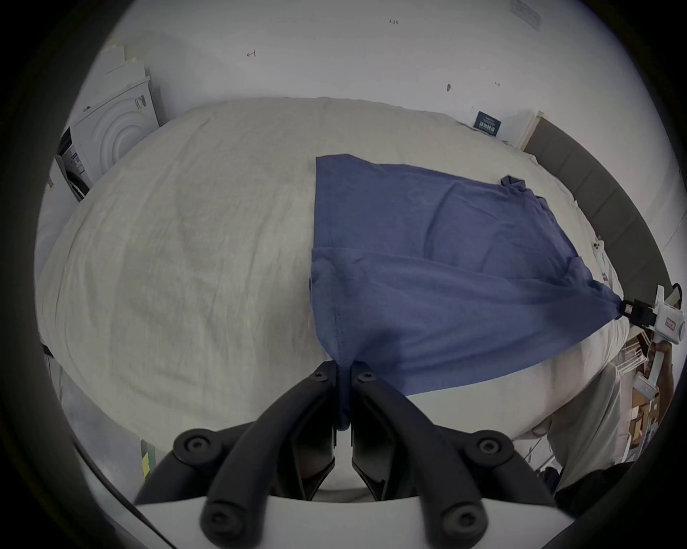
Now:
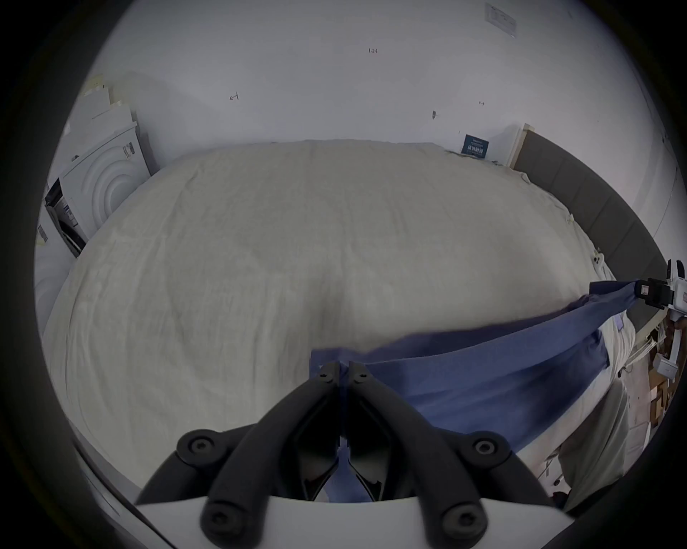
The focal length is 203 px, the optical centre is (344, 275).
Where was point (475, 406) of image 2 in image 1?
[477, 322]
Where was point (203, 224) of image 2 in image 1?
[216, 151]
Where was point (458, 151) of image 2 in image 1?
[469, 124]
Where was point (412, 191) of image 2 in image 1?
[420, 142]
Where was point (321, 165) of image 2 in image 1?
[333, 114]
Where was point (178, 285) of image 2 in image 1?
[187, 196]
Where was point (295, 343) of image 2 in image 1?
[297, 237]
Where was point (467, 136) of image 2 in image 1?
[480, 113]
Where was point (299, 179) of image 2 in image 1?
[312, 122]
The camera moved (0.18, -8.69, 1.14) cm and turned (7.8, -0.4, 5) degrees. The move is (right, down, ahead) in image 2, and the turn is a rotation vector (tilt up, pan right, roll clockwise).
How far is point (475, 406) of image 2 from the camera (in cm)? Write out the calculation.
Match in image 1: (477, 322)
Lens distortion: too large to triangulate
Depth ~ 16.9 cm
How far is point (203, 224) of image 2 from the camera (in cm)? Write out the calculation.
Match in image 1: (216, 151)
Lens distortion: too large to triangulate
Depth ~ 34.7 cm
